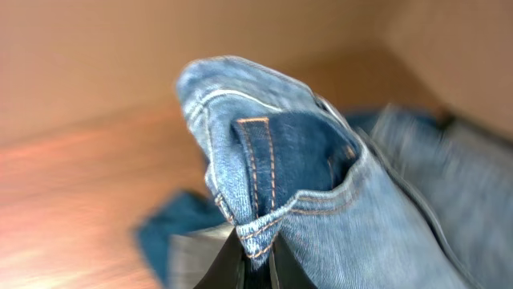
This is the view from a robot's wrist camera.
[request] Lateral shift needed to align the end effector with the deep blue garment seen at <189, 213> in millimeters?
[reply] 78 to the left
[request] Advance the TCP 300 mm along its approach direction: would it remain short of the deep blue garment seen at <189, 213>? (yes/no)
[reply] No.
